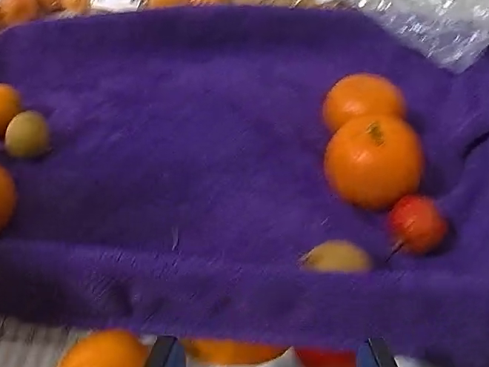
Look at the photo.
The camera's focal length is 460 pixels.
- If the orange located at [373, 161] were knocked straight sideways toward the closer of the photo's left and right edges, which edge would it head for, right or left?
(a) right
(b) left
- a
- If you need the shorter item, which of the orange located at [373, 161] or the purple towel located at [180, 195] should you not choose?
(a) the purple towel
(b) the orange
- a
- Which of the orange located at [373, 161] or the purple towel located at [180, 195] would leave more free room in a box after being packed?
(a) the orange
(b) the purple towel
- a
